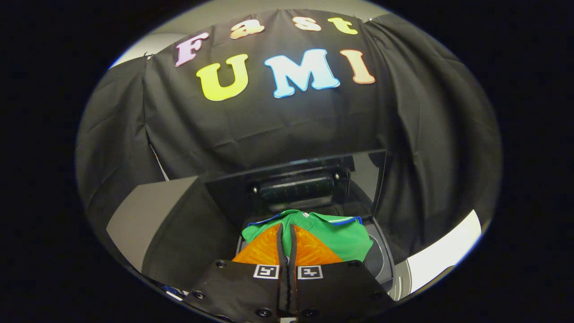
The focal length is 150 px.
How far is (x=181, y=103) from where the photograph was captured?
619mm

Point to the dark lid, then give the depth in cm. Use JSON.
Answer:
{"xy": [296, 186], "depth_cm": 25.3}

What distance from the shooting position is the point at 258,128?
74.6 centimetres

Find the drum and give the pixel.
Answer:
[376,256]

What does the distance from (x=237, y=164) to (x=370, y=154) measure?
0.75 meters

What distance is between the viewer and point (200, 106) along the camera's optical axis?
0.66 meters

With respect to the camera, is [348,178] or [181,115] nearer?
[348,178]

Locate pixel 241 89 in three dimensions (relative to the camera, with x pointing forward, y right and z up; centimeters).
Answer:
(65.9, -27.0, 48.8)

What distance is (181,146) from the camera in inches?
28.86

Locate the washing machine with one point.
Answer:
[388, 273]

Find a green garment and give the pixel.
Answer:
(345, 238)

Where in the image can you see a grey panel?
(148,216)

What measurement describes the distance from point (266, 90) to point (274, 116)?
0.570 feet

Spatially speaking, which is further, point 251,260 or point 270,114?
point 270,114

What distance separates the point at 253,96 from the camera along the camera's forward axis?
0.68 metres

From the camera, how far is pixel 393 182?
2.891ft

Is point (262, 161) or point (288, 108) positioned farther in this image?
point (262, 161)

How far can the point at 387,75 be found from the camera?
0.56m

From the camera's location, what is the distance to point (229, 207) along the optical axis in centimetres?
31.0

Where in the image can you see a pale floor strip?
(444, 255)

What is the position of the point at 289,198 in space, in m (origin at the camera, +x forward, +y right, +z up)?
(0.273, -0.003, -0.068)

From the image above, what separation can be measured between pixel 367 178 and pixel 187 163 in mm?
981

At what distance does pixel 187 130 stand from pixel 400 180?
4.729ft
